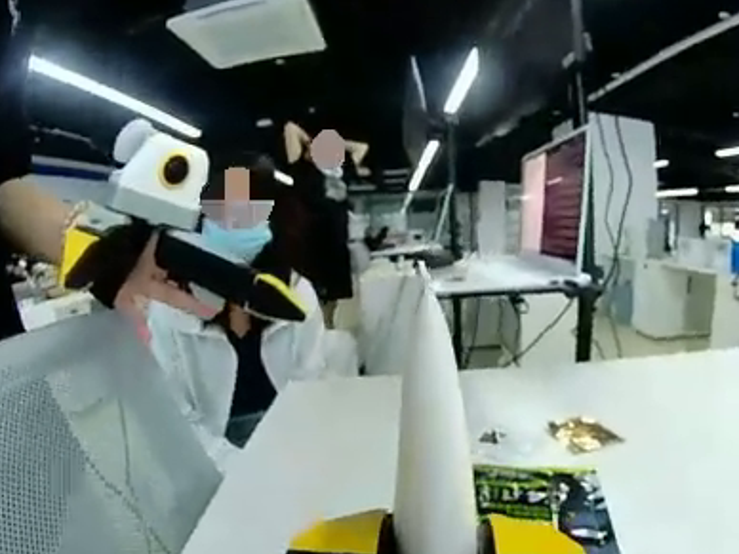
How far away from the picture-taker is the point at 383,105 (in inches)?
183.31

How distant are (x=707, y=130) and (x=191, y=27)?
589.0 cm

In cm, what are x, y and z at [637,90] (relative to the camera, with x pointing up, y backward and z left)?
(224.2, -343.5, -283.2)

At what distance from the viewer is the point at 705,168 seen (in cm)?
410.6

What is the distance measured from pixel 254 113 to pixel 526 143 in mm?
3599

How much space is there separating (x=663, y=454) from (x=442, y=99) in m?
4.795

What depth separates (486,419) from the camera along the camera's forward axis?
0.408 metres

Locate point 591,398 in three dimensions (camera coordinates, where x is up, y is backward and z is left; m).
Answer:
(-0.147, -0.424, -0.271)

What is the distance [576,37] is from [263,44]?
2.925 m

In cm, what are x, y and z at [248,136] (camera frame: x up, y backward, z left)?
(208.2, -549.2, 181.6)

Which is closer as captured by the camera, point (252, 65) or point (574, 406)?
point (574, 406)

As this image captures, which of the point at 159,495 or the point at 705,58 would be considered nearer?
the point at 159,495

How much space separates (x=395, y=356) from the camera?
72.77 inches

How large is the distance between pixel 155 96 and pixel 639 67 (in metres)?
5.057

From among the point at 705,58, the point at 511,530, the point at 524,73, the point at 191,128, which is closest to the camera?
the point at 511,530

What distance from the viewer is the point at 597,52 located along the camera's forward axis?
9.632 ft

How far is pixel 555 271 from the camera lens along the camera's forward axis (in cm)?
62.8

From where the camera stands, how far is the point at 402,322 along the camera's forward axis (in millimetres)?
1835

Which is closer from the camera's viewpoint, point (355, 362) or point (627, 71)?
point (355, 362)

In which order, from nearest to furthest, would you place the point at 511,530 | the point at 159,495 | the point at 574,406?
1. the point at 511,530
2. the point at 159,495
3. the point at 574,406

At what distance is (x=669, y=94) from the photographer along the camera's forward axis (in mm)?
3246

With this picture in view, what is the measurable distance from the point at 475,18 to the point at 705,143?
401.1 cm

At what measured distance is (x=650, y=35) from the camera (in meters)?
2.367
